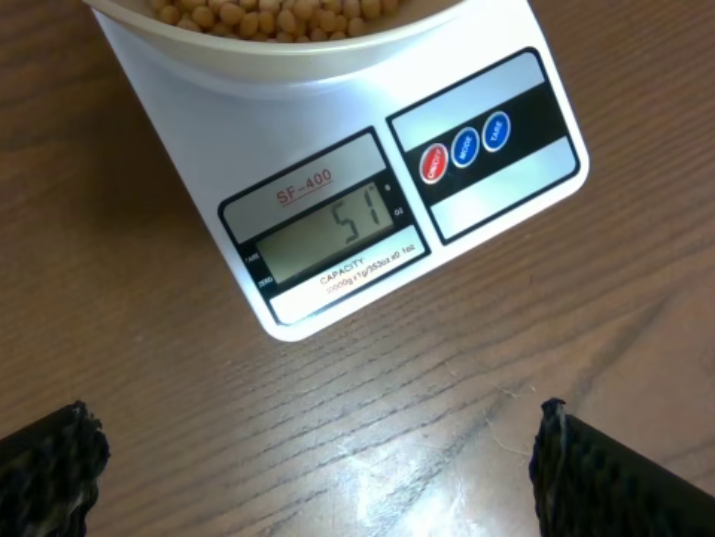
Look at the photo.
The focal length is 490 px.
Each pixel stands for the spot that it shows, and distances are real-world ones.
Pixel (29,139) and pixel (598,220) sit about 248 mm from each other.
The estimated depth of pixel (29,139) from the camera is 182 mm.
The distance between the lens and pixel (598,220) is 230 mm.
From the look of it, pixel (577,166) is 199 mm from the camera.
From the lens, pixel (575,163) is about 202 mm away.
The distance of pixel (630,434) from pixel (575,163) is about 131 mm.
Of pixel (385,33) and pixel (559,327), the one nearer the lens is pixel (385,33).
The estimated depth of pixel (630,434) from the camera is 235 mm.
